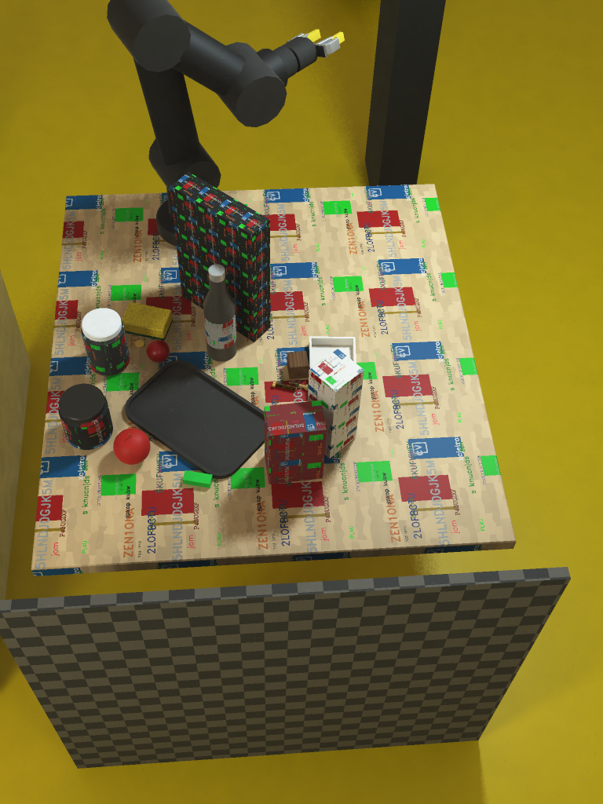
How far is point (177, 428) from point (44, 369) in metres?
0.984

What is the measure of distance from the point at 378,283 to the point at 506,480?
735mm

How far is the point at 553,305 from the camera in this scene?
2874 millimetres

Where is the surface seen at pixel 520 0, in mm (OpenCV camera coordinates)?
(857, -1567, 3800)

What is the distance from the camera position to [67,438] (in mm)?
1797

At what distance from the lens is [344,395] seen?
1.674m

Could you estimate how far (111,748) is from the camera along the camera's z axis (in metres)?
1.975

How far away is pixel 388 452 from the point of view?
5.973 ft

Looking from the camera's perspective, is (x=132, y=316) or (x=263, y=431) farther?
(x=132, y=316)

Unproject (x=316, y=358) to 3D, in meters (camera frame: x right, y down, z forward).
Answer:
(0.029, -0.087, 1.943)

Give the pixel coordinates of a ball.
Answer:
[158,351]

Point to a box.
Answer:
[294, 441]

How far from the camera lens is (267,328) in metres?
1.981

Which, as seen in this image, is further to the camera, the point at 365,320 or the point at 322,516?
the point at 365,320

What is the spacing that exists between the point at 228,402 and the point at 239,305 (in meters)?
0.193

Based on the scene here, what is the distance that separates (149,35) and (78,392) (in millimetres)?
635

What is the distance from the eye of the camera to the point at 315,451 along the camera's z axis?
170.4cm

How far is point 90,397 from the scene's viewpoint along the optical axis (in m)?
1.755
